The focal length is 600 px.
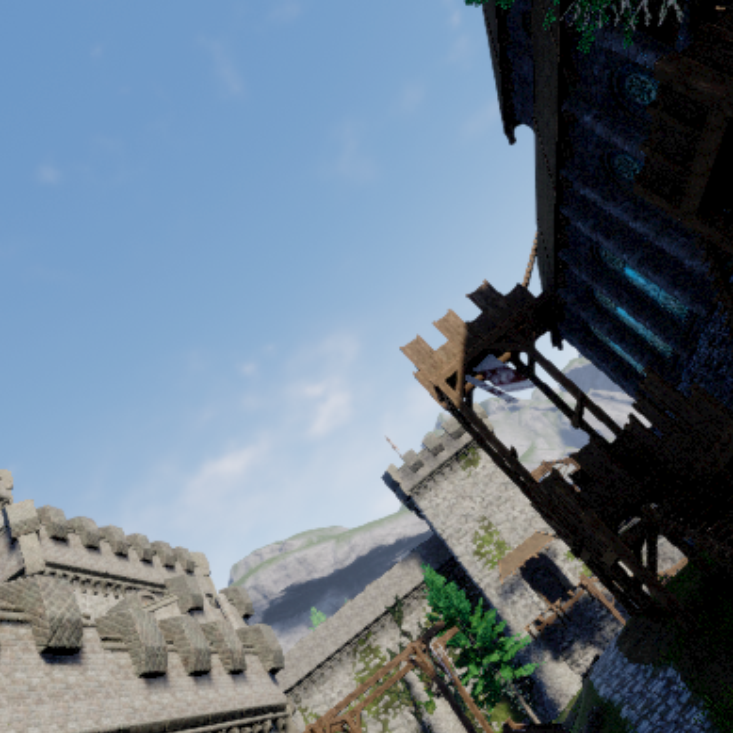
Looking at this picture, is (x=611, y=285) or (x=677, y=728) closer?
(x=677, y=728)

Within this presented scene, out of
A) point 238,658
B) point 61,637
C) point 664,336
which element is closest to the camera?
point 61,637

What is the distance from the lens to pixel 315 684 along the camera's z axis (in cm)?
5845

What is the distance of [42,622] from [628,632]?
19984 millimetres

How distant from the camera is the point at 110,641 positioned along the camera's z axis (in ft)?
58.9

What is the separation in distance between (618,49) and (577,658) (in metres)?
49.7

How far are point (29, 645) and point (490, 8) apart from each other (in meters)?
26.4

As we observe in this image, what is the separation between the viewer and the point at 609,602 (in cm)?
5325

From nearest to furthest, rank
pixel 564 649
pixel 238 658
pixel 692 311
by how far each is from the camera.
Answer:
pixel 692 311, pixel 238 658, pixel 564 649

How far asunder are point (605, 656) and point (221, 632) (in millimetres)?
14416

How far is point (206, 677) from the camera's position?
21.8 meters

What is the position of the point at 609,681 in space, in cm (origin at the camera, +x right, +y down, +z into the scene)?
(761, 986, 2168)

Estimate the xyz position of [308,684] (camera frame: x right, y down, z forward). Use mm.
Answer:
(-5783, 28597, 58743)

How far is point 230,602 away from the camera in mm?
39749

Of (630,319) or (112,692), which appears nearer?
(112,692)

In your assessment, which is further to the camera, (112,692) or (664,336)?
(664,336)

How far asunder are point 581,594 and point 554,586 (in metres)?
8.13

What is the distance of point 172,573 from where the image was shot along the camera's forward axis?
43553 mm

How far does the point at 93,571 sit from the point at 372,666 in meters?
32.3

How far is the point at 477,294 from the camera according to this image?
28304mm

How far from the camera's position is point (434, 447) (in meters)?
60.4

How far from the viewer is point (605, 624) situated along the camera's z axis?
5260cm

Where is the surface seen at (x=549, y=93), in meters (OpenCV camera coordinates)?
(5.64, -8.64, 18.67)
